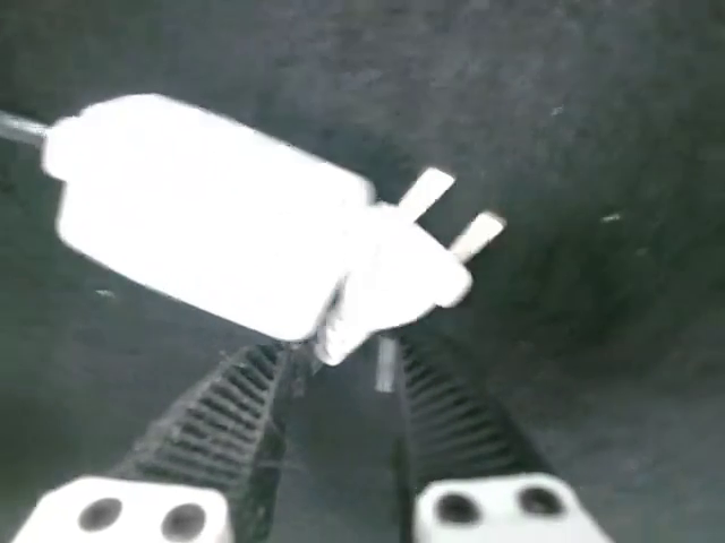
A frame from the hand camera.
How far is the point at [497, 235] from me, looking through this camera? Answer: 10.2 centimetres
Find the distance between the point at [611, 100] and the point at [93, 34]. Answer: 9.0 centimetres
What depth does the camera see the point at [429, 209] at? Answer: 10.1 centimetres
